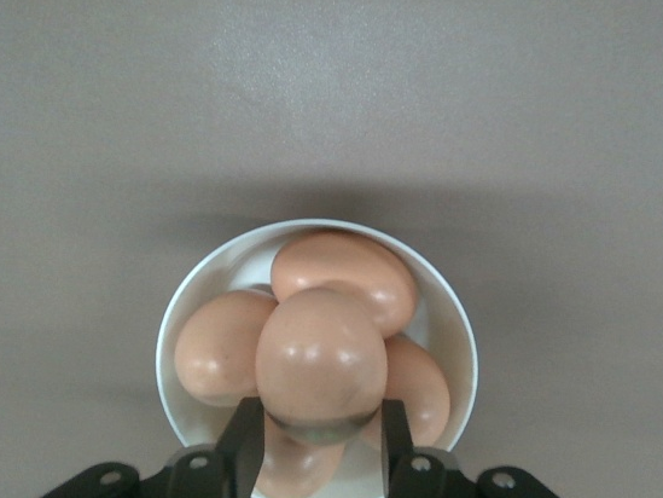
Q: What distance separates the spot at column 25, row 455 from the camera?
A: about 0.237 m
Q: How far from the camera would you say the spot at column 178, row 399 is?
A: about 0.180 m
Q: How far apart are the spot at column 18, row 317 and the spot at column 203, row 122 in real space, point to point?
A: about 0.127 m
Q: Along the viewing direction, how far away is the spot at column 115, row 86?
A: about 0.196 m
